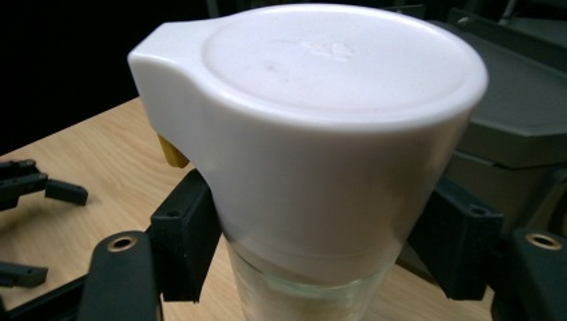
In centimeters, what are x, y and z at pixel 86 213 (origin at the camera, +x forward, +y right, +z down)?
(30.3, -20.6, 5.4)

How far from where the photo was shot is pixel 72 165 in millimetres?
367

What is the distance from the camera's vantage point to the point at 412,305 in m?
0.220

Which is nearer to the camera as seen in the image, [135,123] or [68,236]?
[68,236]

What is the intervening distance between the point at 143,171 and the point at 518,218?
35.6 centimetres

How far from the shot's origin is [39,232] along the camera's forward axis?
287 millimetres

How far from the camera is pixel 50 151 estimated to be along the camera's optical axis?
39.0 cm

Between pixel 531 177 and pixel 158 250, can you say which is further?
pixel 531 177

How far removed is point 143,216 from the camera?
11.70 inches

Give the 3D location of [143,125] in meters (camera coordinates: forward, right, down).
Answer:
(0.431, -0.206, -0.054)

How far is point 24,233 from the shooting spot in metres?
0.287

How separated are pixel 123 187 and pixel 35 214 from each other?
0.288ft

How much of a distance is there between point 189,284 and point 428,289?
224 mm

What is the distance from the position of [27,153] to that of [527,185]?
0.533 metres

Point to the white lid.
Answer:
[321,100]

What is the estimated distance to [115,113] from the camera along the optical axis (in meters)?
0.463

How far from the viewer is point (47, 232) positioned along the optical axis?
0.287m

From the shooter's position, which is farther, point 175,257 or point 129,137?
point 129,137
